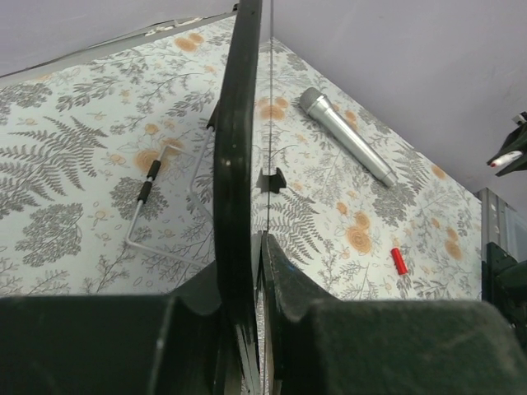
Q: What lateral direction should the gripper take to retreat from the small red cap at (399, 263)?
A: left
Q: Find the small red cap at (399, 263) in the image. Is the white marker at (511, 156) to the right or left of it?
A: right
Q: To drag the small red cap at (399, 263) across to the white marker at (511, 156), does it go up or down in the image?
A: up
